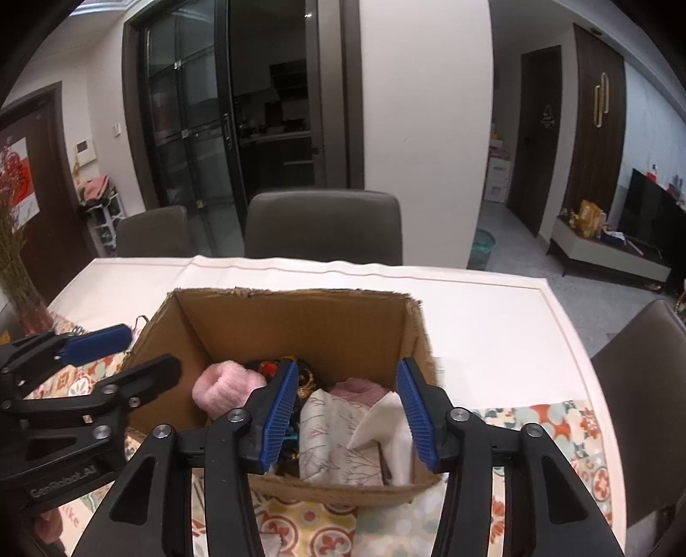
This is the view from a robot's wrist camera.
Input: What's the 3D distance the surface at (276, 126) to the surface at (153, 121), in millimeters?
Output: roughly 2222 millimeters
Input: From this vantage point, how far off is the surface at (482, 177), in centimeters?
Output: roughly 106.6 centimeters
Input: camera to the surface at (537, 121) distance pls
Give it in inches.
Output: roughly 71.2 inches
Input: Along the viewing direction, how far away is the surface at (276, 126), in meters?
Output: roughly 2.993 meters
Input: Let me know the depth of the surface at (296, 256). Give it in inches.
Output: roughly 23.3 inches
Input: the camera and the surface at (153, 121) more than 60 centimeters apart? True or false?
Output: true
